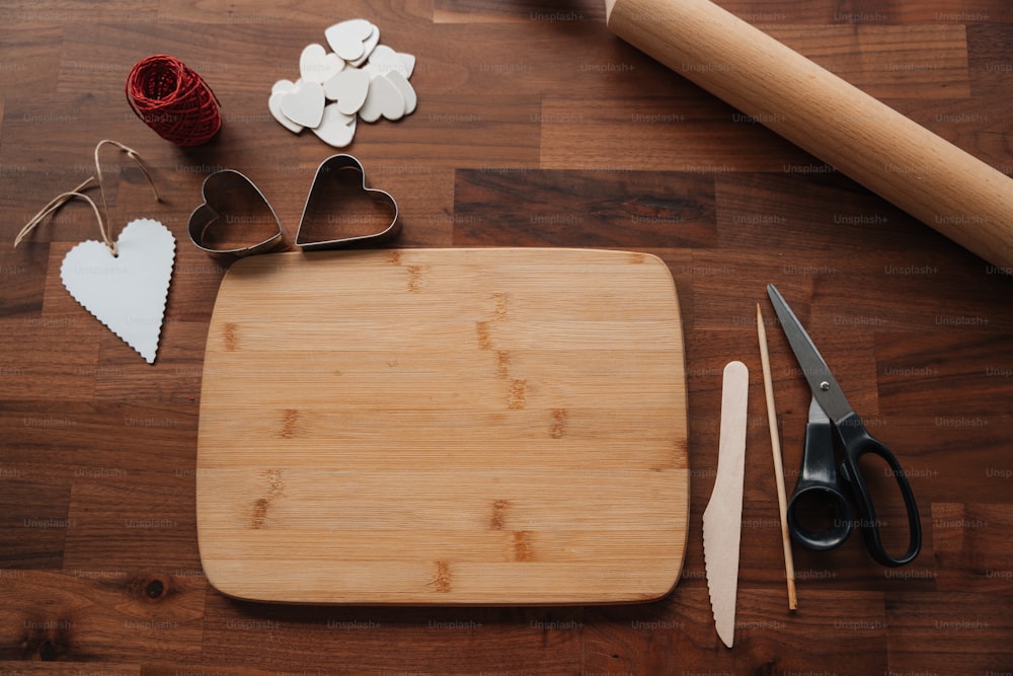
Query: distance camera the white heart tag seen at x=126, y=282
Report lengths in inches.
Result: around 20.6 in
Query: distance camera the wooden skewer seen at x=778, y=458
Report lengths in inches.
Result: around 19.6 in
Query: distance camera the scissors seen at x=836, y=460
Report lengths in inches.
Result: around 19.6 in
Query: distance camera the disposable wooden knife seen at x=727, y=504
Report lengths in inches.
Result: around 19.6 in
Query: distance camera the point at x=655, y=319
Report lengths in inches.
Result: around 19.6 in
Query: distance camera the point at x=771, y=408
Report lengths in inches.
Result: around 19.7 in
